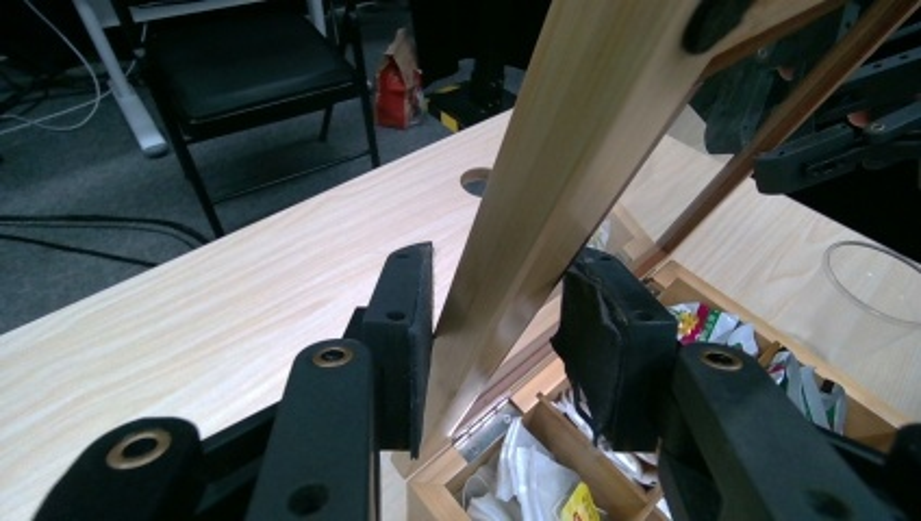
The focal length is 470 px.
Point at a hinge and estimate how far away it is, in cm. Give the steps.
Position in the image: (478, 437)
Edges: (459, 452), (514, 406)
Apparent size = sqrt((514 - 459)^2 + (452 - 406)^2) = 72 px
Real size ≈ 3.7 cm
Depth = focal length * real size / apparent size = 470 * 3.7 / 72 = 24.2 cm
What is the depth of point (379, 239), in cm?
42.0
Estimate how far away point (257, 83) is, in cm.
97.8
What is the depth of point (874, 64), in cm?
23.6
